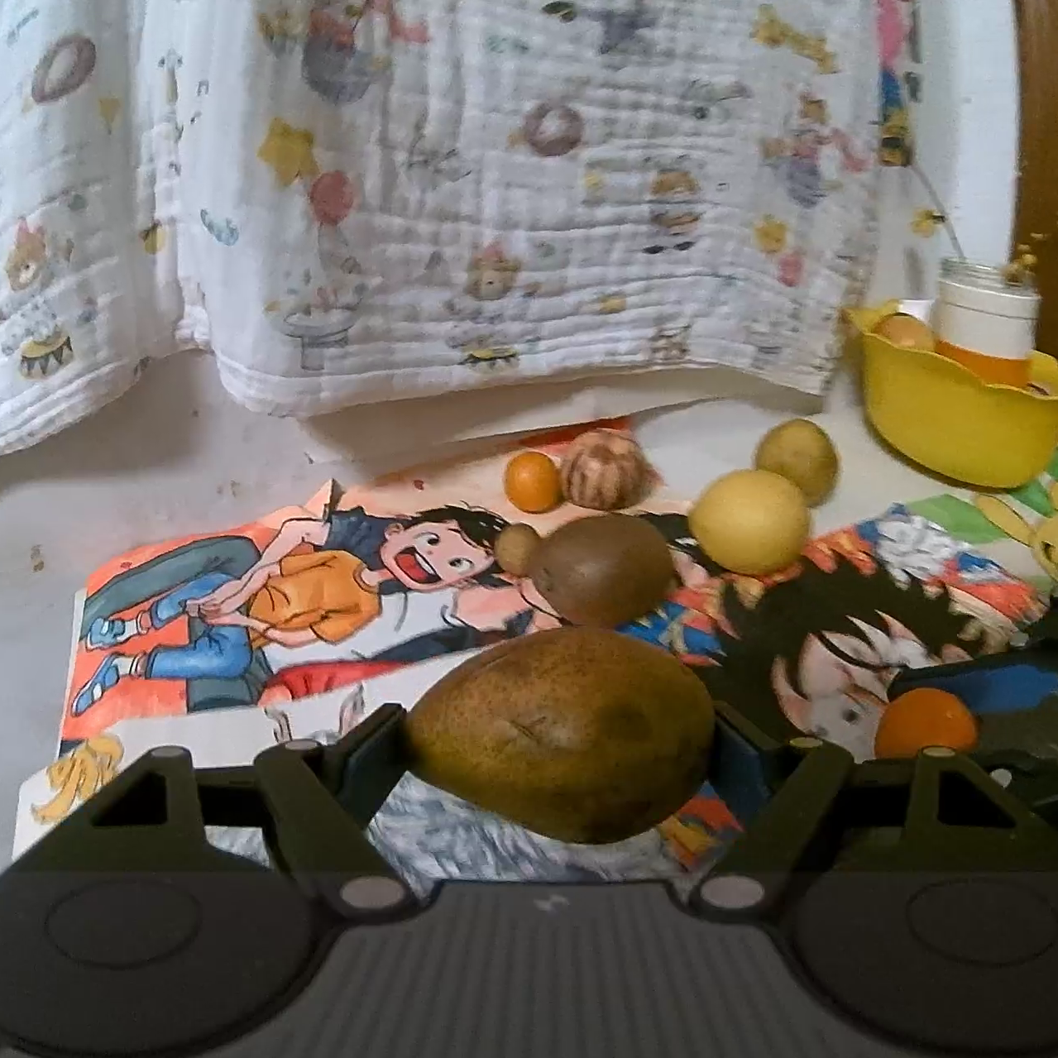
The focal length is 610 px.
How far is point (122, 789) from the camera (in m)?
0.075
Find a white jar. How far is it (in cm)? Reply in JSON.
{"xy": [985, 311], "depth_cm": 32.0}
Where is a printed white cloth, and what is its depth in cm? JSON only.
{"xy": [465, 198], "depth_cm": 27.2}
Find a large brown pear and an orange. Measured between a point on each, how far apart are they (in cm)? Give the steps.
Large brown pear: at (564, 733), depth ≈ 12.3 cm
Orange: at (925, 721), depth ≈ 15.0 cm
Gap in the image plane ≈ 10.7 cm
Depth gap = 15.0 - 12.3 = 2.7 cm
Total distance = √(gap in the image plane² + depth gap²) = √(10.7² + 2.7²) = 11.0 cm
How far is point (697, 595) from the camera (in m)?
0.303
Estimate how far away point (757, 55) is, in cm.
27.0
